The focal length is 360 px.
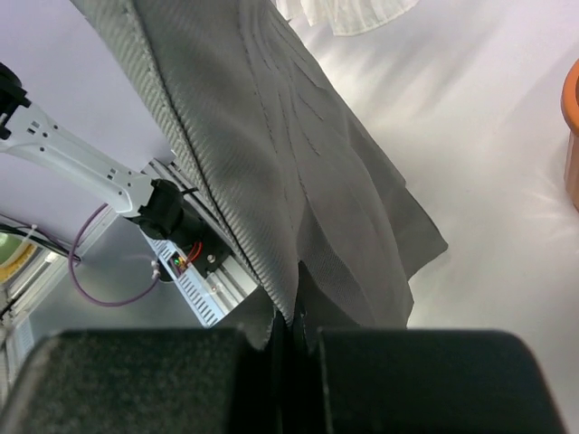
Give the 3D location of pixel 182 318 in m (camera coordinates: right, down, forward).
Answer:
(-0.190, 0.168, 0.605)

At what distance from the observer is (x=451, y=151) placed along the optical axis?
516mm

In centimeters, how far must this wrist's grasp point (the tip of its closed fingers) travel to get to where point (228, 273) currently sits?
46.9

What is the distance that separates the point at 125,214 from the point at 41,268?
1.761 feet

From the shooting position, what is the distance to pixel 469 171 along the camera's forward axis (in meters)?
0.490

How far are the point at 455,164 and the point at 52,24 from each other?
0.736m

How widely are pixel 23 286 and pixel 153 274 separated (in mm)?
468

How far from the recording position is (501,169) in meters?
0.470

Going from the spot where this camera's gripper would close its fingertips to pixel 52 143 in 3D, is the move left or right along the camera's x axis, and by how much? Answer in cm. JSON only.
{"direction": "left", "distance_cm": 30.0}

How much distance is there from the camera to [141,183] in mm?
541

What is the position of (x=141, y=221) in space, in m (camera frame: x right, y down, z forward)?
(-0.241, 0.002, 0.561)

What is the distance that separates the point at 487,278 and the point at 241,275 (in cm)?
36.0

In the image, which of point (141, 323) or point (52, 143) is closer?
point (52, 143)

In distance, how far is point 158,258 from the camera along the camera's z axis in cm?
69.9

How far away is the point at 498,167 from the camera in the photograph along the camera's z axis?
18.62 inches

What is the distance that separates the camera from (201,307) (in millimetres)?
592

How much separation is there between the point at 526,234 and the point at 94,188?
1.866 ft

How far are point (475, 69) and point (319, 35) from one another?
1.234 feet

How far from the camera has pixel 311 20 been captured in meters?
0.578

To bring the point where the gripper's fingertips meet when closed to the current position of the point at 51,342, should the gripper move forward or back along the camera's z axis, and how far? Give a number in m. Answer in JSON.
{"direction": "back", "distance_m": 0.115}

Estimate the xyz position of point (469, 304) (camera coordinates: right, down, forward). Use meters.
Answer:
(0.208, 0.099, 0.415)

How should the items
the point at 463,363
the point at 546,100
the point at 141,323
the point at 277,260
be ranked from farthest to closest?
the point at 141,323
the point at 546,100
the point at 277,260
the point at 463,363

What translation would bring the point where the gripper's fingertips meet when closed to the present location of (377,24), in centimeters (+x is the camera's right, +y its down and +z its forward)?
(10.5, -25.8, 27.8)

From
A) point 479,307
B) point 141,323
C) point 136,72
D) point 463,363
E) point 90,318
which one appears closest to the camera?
point 463,363

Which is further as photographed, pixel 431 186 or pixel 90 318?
pixel 90 318

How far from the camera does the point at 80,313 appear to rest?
0.738 metres
